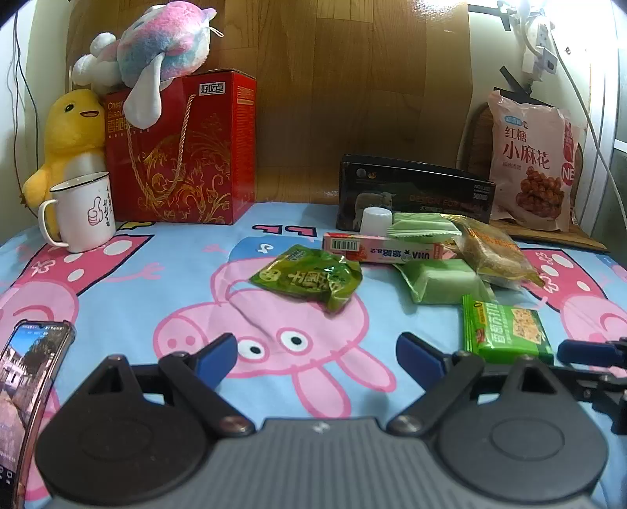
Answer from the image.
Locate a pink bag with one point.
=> (x=533, y=160)
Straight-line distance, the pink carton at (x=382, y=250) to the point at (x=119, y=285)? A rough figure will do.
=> ~25 centimeters
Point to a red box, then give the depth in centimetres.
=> (x=183, y=153), 31 centimeters
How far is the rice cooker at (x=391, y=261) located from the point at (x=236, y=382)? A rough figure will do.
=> not in frame
